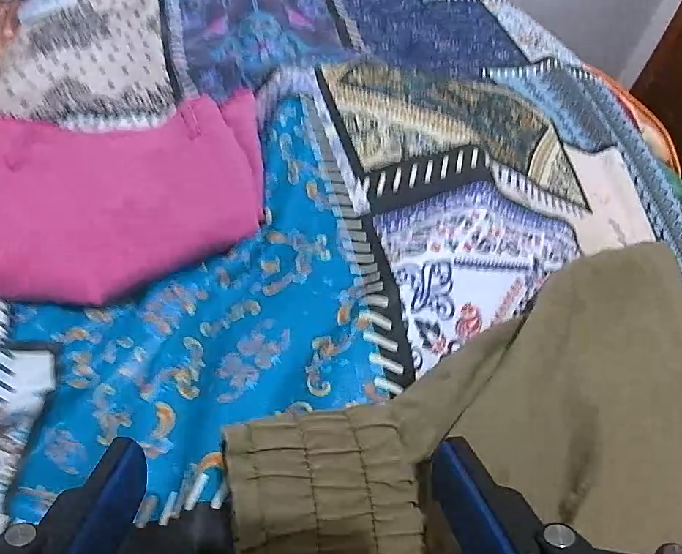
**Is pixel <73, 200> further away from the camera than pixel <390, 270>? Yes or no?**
yes

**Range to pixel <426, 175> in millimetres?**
257

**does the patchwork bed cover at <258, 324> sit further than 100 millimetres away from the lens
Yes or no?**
yes

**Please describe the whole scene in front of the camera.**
A colourful patchwork-patterned cover is spread over a surface, with blue, white, tan and black-and-white striped sections. A folded pink cloth lies on it at the left, and an olive-green cloth item with a gathered band is at the lower right. Two dark gripper fingers with blue parts show at the bottom edge.

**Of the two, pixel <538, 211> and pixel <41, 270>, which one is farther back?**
pixel <538, 211>

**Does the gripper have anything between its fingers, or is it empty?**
An olive-green piece of cloth with a gathered band lies between the gripper's fingers, though it isn't clear whether they are gripping it.

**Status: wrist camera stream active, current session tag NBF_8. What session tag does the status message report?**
The session tag is NBF_8.

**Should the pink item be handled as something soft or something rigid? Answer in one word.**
Soft

